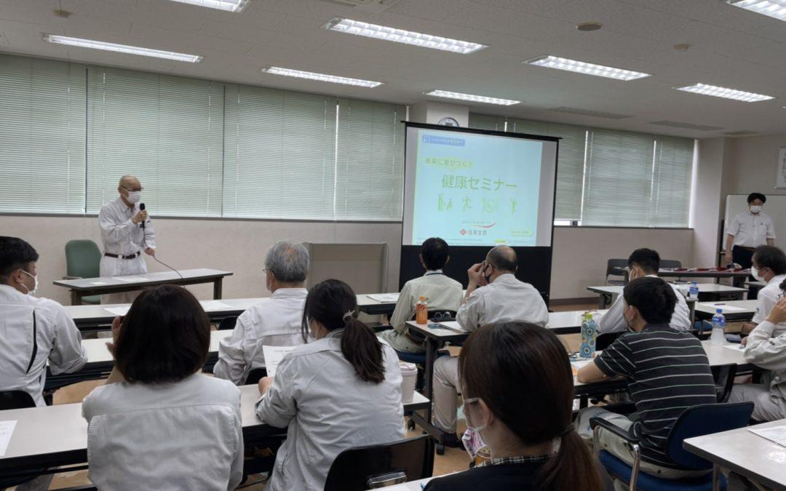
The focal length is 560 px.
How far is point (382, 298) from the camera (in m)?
4.883
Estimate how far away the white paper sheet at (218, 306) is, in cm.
406.2
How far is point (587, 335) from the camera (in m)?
3.170
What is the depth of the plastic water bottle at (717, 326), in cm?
367.2
